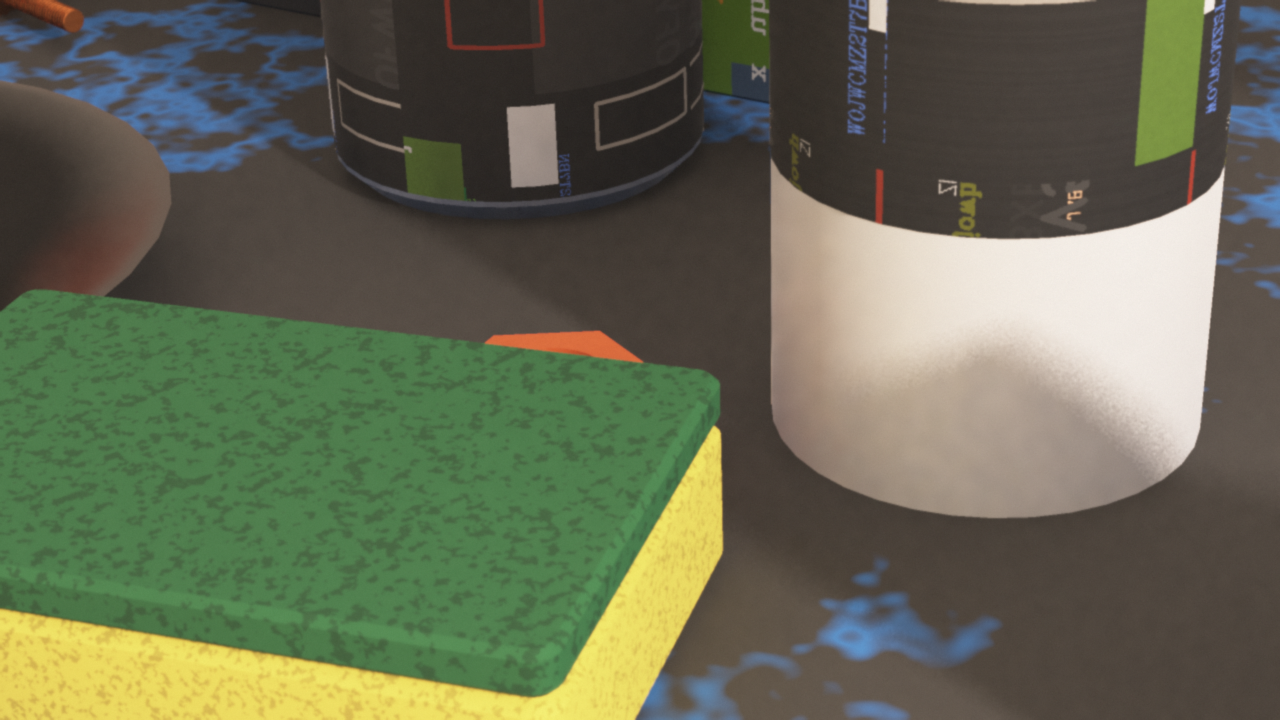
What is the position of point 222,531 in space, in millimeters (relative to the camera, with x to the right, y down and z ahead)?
(-46, 19, 251)

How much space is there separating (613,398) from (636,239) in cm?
10.7

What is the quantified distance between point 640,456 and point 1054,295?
0.059m

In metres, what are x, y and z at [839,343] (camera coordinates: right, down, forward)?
(0.026, -0.002, 0.299)

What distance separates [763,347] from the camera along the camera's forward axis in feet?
1.129

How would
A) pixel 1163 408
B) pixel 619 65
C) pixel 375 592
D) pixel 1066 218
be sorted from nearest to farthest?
pixel 375 592, pixel 1066 218, pixel 1163 408, pixel 619 65

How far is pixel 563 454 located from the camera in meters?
0.264

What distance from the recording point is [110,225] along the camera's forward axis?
0.357 metres

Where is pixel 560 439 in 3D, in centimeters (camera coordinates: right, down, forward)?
(-0.9, 0.9, 26.7)

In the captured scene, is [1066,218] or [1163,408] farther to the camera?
[1163,408]

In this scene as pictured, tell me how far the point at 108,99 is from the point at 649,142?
12.0cm

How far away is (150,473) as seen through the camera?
0.862ft

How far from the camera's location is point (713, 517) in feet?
0.932

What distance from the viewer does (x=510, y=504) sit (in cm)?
25.4

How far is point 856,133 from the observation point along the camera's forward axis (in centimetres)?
28.3

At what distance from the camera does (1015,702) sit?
0.866 feet

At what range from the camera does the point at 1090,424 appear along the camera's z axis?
0.967 ft

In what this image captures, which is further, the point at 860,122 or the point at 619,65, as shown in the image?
the point at 619,65

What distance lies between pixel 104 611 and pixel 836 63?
109 mm

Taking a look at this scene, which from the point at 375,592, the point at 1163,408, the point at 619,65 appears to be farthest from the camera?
the point at 619,65

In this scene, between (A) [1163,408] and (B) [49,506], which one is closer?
(B) [49,506]

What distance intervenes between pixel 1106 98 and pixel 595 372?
7.0 cm

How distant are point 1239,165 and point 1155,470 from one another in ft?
0.368
